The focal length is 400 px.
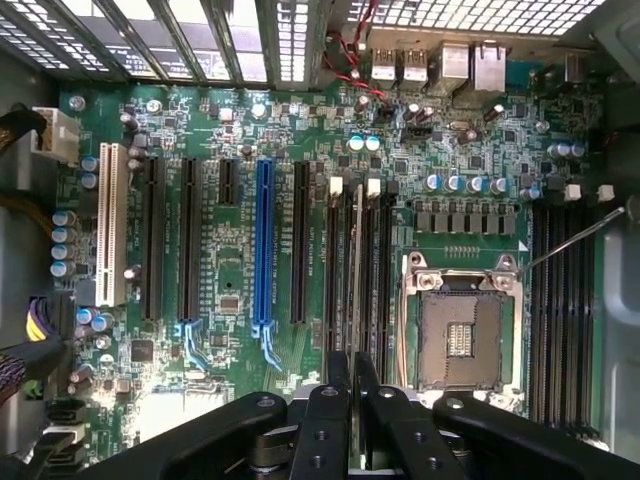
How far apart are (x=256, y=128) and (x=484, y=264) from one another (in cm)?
15.6

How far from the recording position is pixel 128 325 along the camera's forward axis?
0.721ft

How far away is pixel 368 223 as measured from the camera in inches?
8.92

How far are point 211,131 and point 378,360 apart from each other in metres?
0.163

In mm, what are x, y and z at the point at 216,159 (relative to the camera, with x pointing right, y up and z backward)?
(-59, 49, -224)

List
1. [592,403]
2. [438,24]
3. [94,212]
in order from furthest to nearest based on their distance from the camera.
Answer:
[592,403]
[94,212]
[438,24]

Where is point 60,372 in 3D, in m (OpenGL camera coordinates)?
(-0.136, -0.067, -0.205)

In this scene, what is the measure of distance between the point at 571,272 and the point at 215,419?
0.225 metres

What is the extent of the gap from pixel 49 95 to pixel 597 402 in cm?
36.5

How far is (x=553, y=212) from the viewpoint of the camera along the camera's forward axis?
0.761 ft

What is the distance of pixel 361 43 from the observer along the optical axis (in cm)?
20.3

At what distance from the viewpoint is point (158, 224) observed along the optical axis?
0.214 metres

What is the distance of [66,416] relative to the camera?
0.209m

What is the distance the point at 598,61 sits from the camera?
22.0 centimetres

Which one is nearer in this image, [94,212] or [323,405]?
[323,405]

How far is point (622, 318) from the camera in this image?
230 millimetres

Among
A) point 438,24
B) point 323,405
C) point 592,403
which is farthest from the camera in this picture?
point 592,403

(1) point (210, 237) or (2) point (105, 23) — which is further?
(1) point (210, 237)

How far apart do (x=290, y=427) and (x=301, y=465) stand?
2.7 centimetres

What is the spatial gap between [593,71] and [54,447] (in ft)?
1.191

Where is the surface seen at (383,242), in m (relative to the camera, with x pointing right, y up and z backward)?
(0.037, 0.001, -0.227)

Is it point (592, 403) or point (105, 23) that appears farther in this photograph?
point (592, 403)

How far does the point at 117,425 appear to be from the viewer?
0.219m
